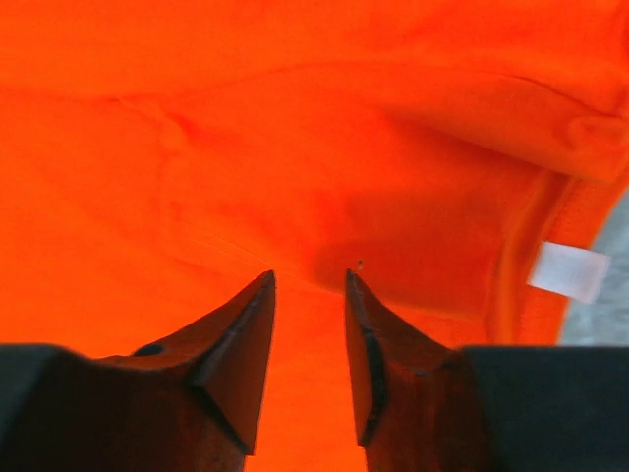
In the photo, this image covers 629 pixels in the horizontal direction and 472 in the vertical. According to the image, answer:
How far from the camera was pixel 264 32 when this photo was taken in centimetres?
16.5

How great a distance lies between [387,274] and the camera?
0.203 meters

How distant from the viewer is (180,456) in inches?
2.54

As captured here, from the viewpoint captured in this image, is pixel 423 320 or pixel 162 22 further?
pixel 423 320

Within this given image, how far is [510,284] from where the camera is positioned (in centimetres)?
21.0

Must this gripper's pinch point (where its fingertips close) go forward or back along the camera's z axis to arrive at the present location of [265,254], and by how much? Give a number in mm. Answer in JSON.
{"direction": "forward", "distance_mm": 50}

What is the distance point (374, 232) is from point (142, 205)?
11.7 cm

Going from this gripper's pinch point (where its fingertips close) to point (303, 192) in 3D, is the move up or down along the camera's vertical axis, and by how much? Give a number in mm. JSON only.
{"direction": "up", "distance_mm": 39}

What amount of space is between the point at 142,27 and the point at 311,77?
0.242ft

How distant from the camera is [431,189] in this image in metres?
0.190

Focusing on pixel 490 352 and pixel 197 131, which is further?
pixel 197 131

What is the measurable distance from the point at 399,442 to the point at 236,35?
0.540ft

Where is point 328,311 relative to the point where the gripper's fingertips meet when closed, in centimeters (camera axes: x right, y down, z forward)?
(0.9, 2.4, 6.3)

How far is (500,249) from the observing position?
0.203 meters

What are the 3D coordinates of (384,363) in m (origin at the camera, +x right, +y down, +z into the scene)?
(0.011, 0.023, 0.069)

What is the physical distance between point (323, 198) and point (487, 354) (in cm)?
16.1

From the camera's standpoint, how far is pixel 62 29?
16.1 centimetres

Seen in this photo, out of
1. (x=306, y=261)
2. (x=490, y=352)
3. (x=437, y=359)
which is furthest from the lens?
(x=306, y=261)

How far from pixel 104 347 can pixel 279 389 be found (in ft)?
0.331

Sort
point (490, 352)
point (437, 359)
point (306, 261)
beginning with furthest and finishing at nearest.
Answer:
point (306, 261) > point (437, 359) > point (490, 352)

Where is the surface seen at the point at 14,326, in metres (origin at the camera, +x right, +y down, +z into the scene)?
(-0.166, 0.050, 0.206)

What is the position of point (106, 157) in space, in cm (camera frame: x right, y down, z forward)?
(-10.3, -3.6, 18.2)

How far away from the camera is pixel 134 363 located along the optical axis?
66 mm

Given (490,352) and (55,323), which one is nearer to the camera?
(490,352)

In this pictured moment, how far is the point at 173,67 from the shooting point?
0.167m

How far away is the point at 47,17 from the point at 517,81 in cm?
20.2

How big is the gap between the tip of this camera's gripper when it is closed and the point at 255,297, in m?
0.037
